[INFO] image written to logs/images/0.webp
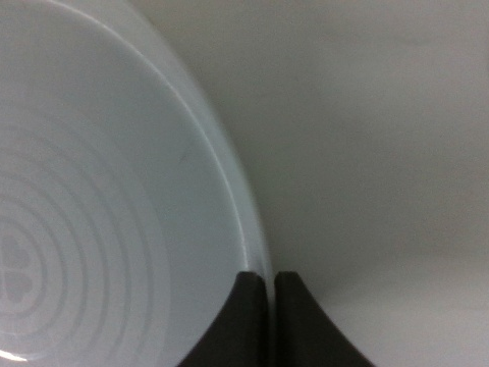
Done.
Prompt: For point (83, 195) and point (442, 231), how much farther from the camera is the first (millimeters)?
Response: 28 mm

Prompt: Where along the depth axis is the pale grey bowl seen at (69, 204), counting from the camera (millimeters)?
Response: 128 mm

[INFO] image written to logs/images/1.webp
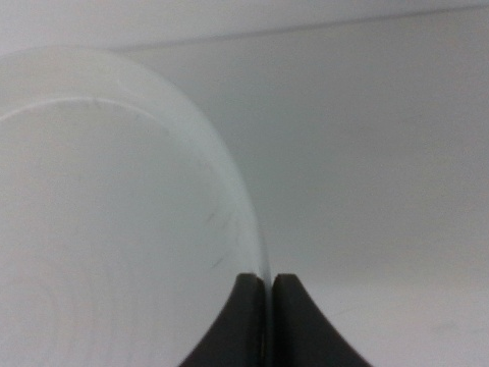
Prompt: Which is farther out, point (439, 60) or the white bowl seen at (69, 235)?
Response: point (439, 60)

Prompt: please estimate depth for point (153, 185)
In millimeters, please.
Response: 152 mm

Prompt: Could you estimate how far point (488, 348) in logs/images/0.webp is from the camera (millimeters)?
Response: 99 mm

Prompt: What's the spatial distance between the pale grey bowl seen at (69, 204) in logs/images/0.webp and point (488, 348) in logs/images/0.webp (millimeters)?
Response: 109 mm

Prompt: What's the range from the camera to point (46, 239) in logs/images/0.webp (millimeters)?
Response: 133 mm

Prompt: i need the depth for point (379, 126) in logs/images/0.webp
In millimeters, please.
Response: 99 mm

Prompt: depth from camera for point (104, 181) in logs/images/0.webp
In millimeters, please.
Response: 124 mm

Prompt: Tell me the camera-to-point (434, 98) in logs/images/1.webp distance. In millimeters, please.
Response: 282 mm

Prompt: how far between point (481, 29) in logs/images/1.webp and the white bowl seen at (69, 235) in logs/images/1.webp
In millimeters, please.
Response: 274 mm

